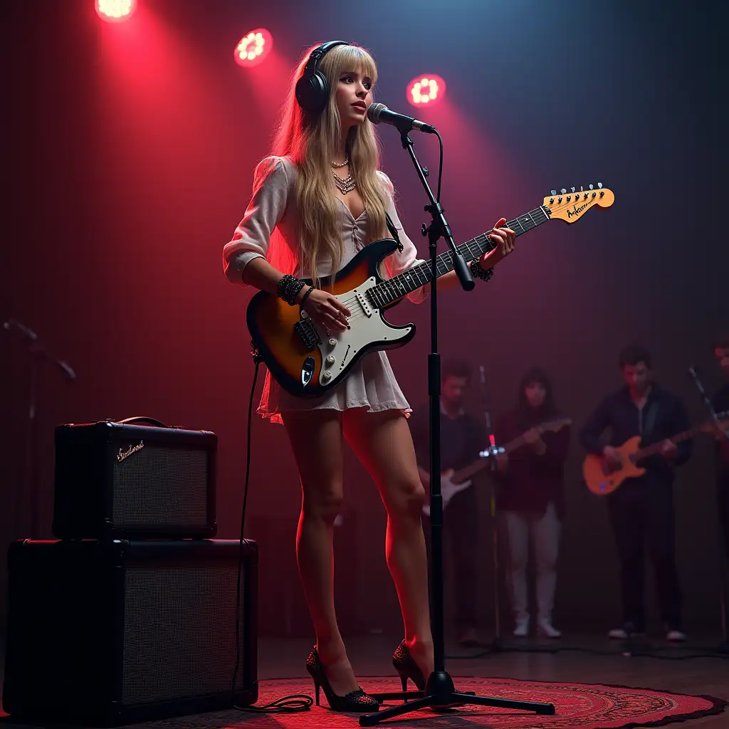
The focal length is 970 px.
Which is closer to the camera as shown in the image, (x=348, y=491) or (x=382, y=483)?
(x=382, y=483)

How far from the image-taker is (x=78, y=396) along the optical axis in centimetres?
597

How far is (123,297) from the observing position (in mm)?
6012

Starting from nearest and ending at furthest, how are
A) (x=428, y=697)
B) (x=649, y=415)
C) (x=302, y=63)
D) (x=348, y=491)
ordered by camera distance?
1. (x=428, y=697)
2. (x=302, y=63)
3. (x=649, y=415)
4. (x=348, y=491)

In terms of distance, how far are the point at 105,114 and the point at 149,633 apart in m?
4.11

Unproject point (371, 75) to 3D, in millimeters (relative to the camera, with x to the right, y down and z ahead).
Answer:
(19, -820, 2746)

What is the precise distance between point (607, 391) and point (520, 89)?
201 centimetres

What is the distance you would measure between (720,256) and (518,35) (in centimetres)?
189

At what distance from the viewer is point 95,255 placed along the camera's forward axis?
594 centimetres

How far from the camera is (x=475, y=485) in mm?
5469

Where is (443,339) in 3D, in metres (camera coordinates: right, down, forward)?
(0.52, -0.17, 6.43)

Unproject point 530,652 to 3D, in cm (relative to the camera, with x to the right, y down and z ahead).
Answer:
(75, 131, 441)

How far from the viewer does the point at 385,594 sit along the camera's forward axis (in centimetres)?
612

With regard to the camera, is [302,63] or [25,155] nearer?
[302,63]

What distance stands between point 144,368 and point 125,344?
0.19m

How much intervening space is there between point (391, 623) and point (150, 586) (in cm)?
369

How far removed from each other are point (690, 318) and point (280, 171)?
4.12m

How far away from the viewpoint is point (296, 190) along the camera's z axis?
2672 mm

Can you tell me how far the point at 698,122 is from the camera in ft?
19.6

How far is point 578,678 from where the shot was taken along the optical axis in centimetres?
334

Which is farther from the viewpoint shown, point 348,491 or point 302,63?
point 348,491

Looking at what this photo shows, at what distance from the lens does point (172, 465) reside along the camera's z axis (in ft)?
8.60

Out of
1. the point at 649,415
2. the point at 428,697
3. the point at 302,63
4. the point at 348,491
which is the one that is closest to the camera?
the point at 428,697
